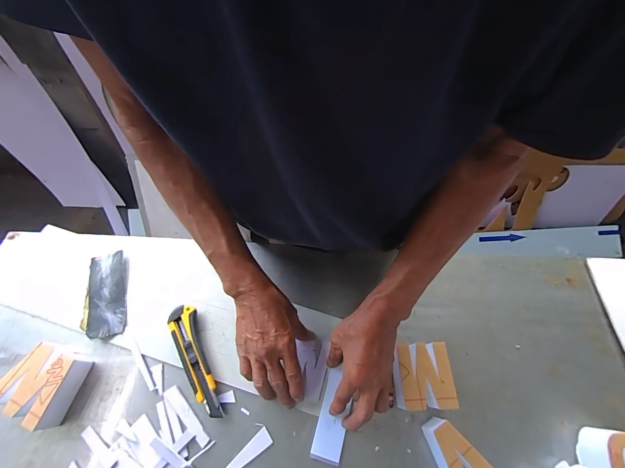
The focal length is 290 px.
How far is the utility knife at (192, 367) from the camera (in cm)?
41.7
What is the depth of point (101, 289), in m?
0.450
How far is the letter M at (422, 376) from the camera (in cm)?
41.0
